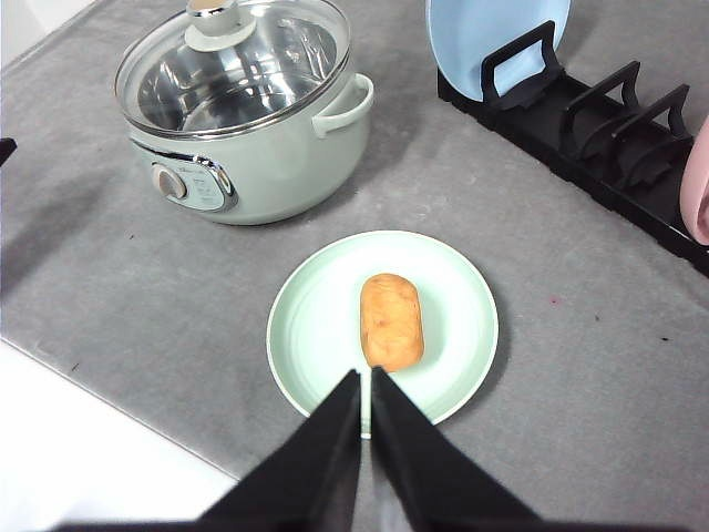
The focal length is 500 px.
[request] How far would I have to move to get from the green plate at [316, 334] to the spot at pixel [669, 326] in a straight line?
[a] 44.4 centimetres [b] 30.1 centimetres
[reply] b
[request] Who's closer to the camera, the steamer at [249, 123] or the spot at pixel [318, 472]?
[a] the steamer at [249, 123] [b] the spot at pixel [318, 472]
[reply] b
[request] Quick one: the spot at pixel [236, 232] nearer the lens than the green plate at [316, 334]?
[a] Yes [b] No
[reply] b
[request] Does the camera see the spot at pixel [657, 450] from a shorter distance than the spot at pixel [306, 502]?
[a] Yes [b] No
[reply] b
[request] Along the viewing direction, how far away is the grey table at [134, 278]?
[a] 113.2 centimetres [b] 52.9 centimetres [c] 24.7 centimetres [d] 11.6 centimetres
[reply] b
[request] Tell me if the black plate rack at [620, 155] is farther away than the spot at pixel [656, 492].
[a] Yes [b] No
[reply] a
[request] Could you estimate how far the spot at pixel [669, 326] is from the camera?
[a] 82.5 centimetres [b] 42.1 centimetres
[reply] b
